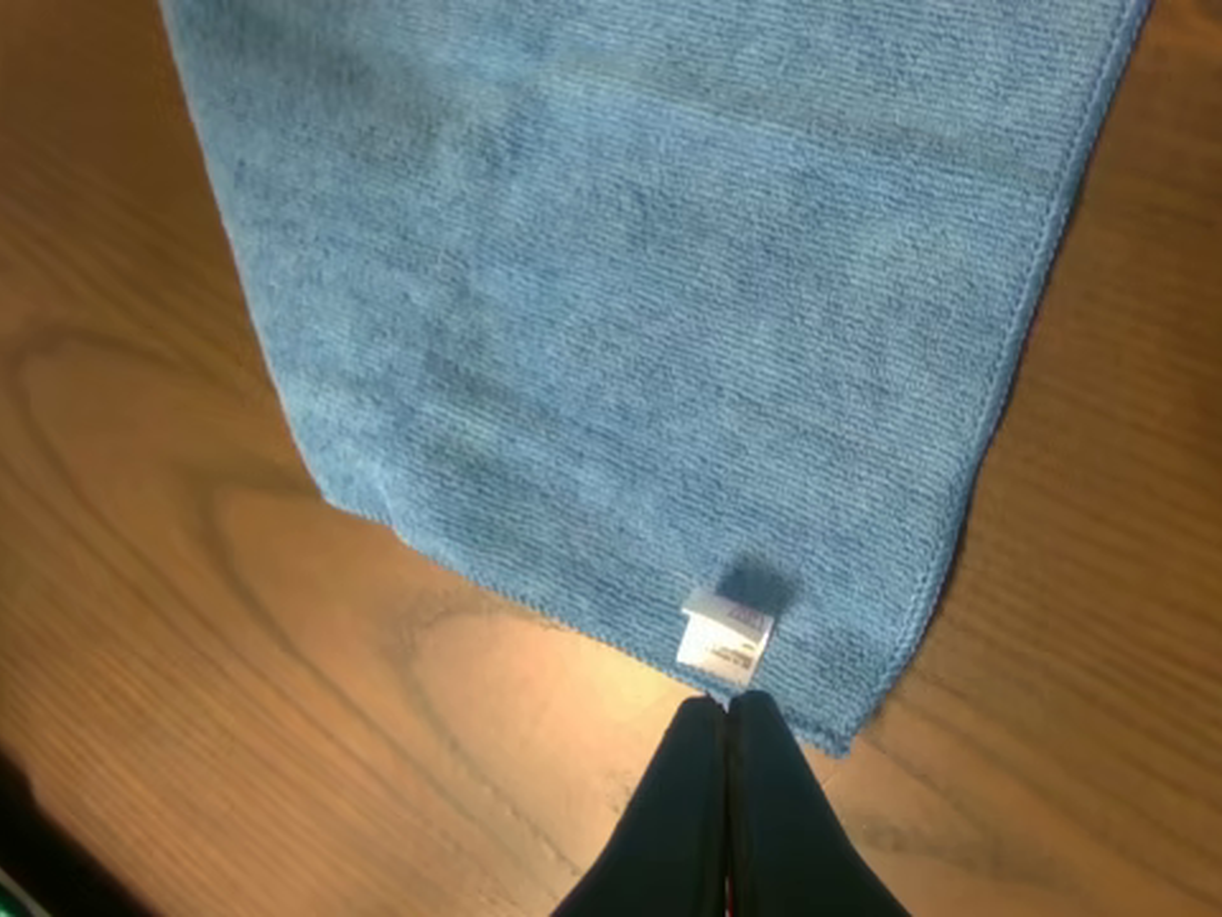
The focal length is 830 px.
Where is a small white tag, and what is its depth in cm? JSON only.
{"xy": [726, 635], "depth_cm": 20.9}
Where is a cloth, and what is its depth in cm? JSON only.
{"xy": [647, 233], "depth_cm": 21.8}
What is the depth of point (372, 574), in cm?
26.0
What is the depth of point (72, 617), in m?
0.315
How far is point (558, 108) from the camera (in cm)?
22.4
